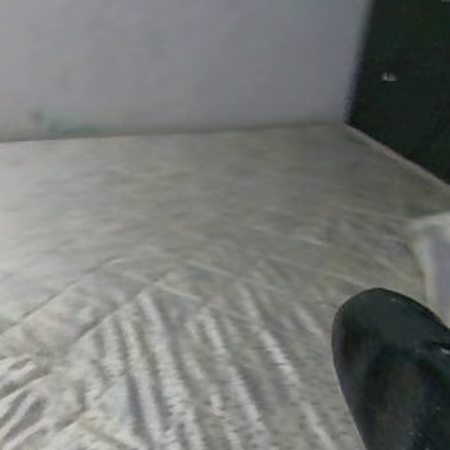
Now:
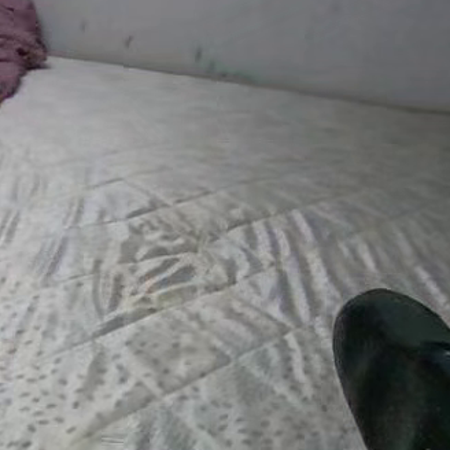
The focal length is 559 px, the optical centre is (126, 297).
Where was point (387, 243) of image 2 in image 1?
[234, 309]
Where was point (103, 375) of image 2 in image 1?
out of view
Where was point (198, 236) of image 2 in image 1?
[47, 354]
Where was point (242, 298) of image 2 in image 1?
[93, 427]
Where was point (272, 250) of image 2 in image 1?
[122, 353]
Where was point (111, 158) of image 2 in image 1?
out of view
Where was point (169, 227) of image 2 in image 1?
[17, 351]
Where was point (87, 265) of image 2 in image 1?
out of view
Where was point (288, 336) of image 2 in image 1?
out of view
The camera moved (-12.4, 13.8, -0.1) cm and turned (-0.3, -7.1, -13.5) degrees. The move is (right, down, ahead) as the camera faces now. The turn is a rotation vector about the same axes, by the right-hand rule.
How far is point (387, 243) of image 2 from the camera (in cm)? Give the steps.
Match in image 1: (234, 309)
Lens distortion: small
With the camera's turn undone = (234, 309) rotated by (0.3, 7.1, 13.5) degrees = (302, 340)
Parallax in y = 340 - 243 = 97 px
Pixels from centre = 340 - 297 = 43 px
Depth = (focal length · move down - pixels from centre · move ahead) / parallax = (559 · 13.8 - 43 · (-0.1)) / 97 = (7714.2 - (-4.3)) / 97 = 7718.5 / 97 = 79.6 cm
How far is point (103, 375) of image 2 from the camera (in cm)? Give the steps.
Match in image 1: out of view, so can't triangulate
Depth by eye ≈ 50.6 cm
